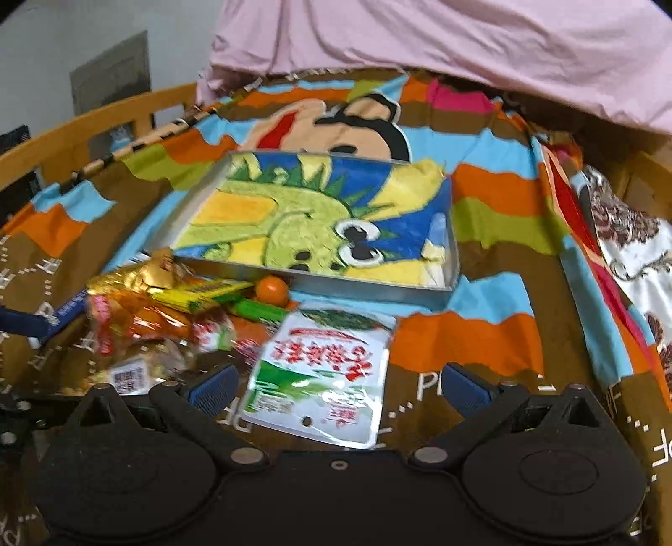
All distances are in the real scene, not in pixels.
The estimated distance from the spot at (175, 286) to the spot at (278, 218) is 17.3 cm.
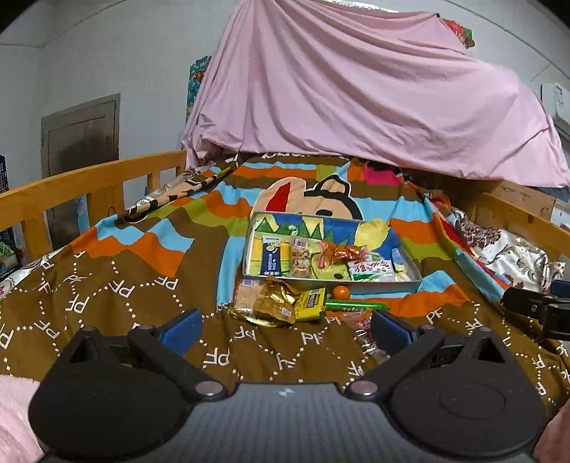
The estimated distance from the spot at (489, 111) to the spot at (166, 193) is 107.7 cm.
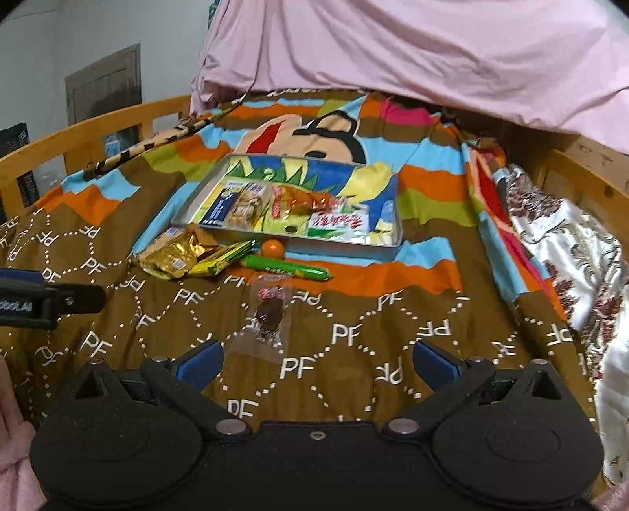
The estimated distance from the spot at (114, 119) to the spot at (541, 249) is 94.8 cm.
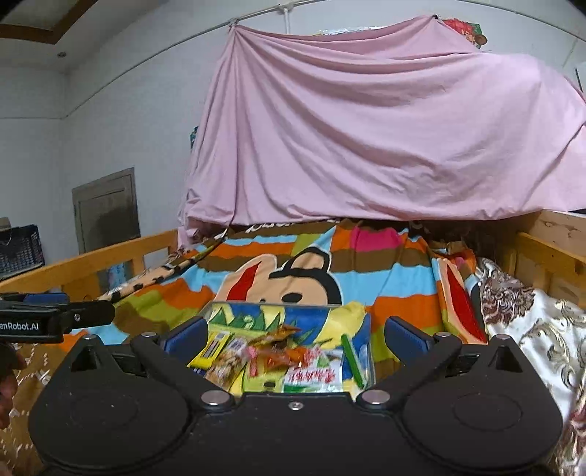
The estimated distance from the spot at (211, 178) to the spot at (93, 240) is 145.2 cm.
